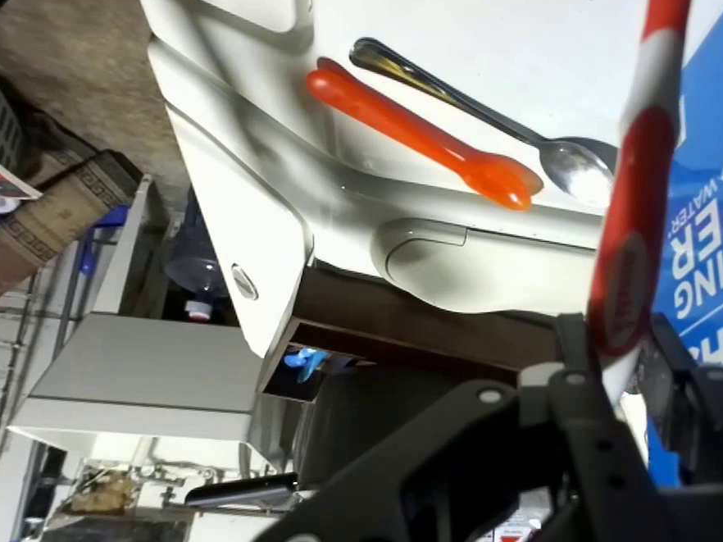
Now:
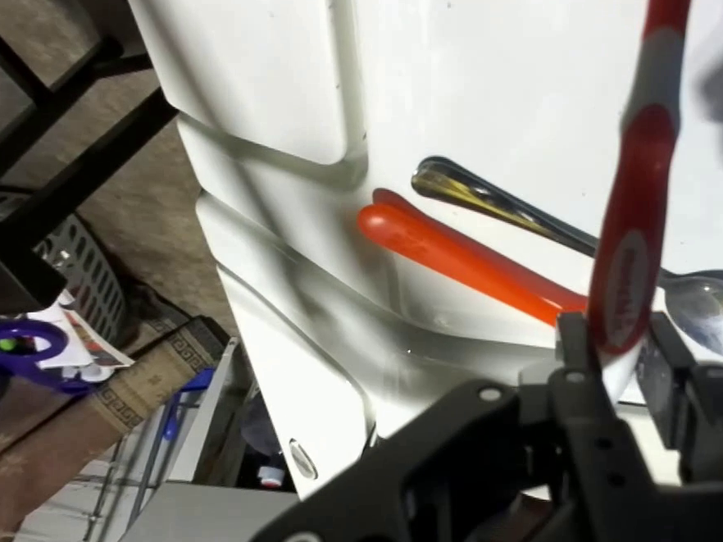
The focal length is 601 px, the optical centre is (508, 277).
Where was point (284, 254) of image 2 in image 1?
[235, 102]
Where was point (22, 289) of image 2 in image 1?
out of view
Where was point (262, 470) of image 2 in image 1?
[189, 304]
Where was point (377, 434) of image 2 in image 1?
[315, 256]
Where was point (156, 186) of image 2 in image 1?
[46, 2]
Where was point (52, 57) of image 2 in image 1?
out of view
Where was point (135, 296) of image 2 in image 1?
[33, 124]
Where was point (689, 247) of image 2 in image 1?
[553, 117]
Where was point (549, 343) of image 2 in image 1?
[454, 186]
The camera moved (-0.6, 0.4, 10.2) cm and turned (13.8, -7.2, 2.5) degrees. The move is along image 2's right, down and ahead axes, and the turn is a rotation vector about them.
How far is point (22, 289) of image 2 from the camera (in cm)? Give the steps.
In image 1: out of view, so can't triangulate
Depth by eye ≈ 70.5 cm
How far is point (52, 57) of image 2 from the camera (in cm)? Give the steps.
In image 1: out of view, so can't triangulate
Depth by eye ≈ 117.4 cm
